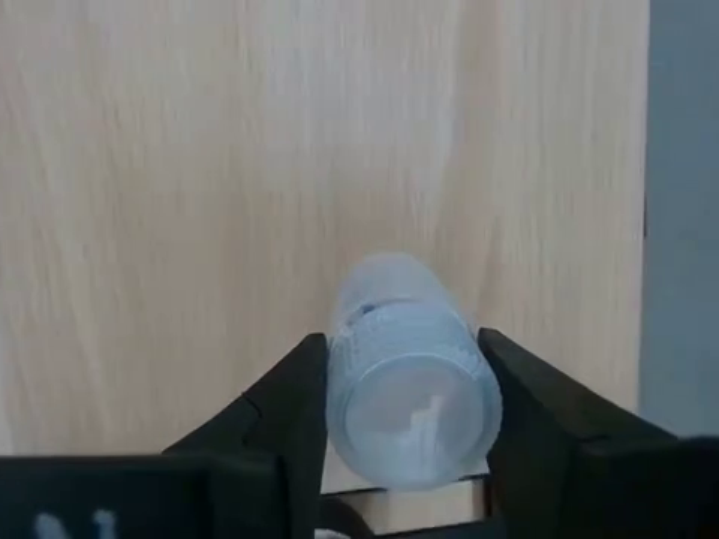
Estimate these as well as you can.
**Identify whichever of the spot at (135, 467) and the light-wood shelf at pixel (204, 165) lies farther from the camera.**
The light-wood shelf at pixel (204, 165)

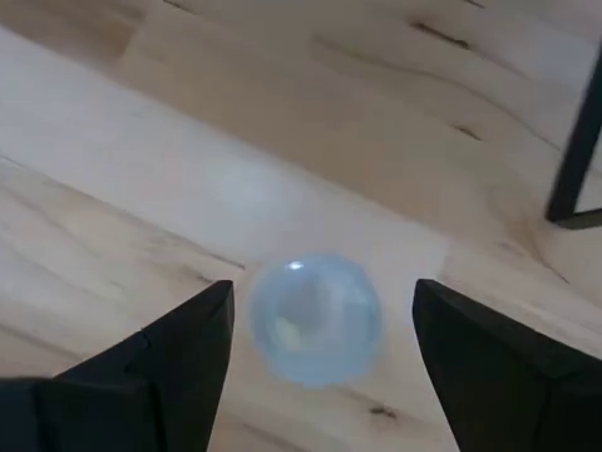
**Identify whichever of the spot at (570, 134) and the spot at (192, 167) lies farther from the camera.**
The spot at (570, 134)

